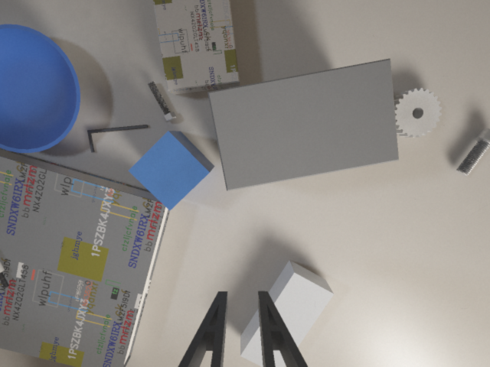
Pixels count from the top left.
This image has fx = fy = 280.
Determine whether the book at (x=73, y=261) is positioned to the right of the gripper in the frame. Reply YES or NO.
NO
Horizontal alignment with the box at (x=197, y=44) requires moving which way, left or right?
Confirmed: left.
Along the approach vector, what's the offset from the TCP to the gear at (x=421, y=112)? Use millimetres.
114 millimetres forward.
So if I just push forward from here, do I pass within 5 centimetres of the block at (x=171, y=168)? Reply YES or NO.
NO
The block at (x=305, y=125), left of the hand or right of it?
Going by the photo, right.
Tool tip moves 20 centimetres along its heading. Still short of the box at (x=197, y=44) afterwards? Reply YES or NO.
NO
